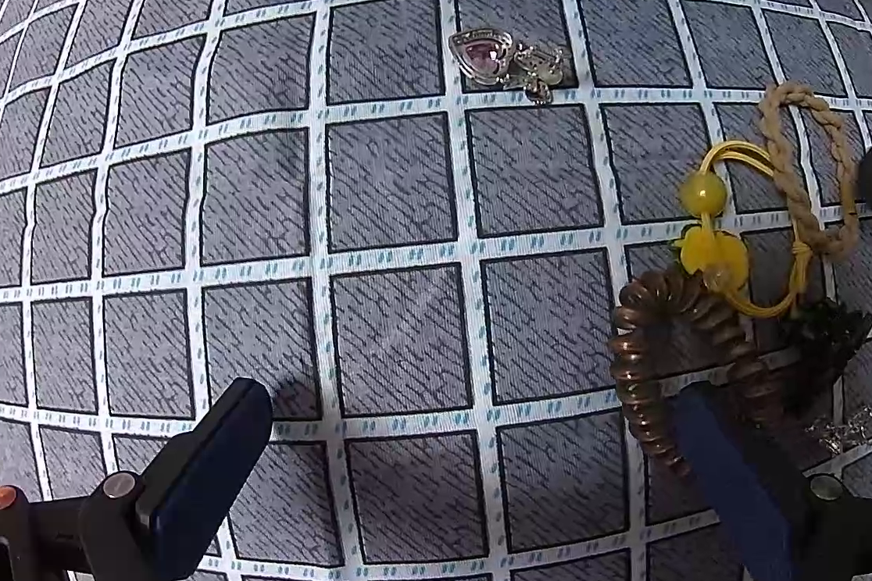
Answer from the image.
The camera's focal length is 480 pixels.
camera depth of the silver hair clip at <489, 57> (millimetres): 132
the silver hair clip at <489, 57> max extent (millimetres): 34
